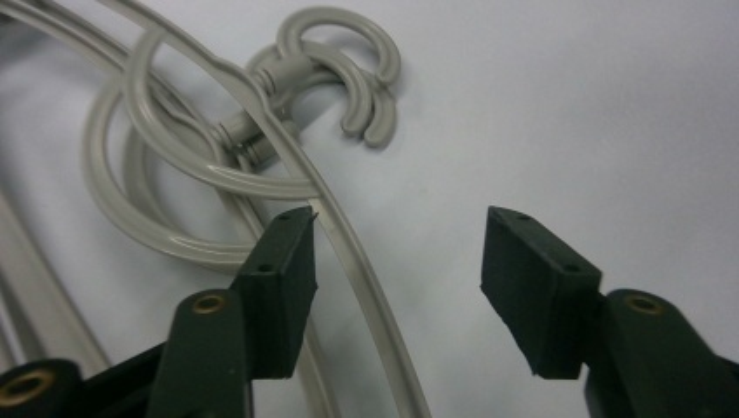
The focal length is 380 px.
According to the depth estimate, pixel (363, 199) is 18.2 centimeters from the camera.
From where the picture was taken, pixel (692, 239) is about 17.7 centimeters away.
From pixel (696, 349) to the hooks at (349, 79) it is 17.9 centimeters.
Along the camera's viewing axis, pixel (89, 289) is 16.0 centimeters out.
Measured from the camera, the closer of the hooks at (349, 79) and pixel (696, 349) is pixel (696, 349).
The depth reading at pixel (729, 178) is 19.1 centimeters.
